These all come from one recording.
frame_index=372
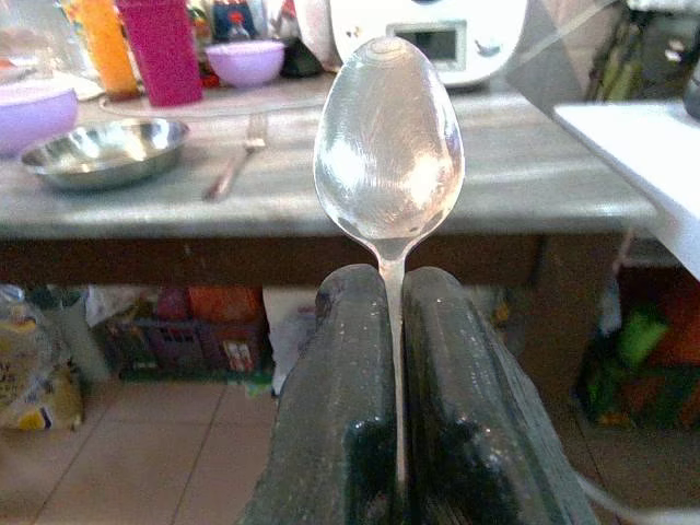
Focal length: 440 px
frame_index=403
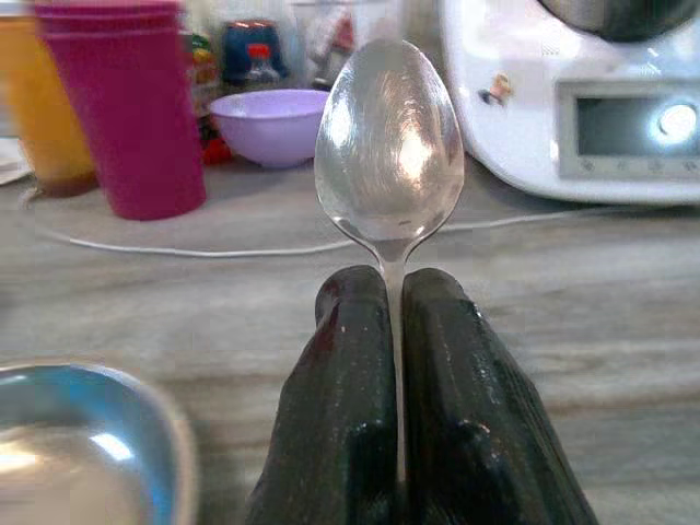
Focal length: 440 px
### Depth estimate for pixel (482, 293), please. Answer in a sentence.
I'd estimate 27.0 cm.

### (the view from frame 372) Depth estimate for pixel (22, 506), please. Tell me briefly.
89.8 cm.

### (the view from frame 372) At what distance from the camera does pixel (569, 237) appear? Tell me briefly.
34.7 cm from the camera.

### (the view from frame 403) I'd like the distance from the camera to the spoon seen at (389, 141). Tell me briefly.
12.2 cm.

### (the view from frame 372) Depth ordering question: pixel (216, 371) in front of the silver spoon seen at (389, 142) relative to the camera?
no

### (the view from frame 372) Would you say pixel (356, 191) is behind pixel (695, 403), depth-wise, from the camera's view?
no

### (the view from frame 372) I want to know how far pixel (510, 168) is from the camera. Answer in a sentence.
Its depth is about 40.1 cm.

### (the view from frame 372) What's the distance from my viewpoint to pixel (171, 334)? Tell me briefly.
103.3 cm.

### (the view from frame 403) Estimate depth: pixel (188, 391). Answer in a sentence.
It's 20.6 cm away.

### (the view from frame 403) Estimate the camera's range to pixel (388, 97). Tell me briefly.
Somewhere near 12.6 cm.

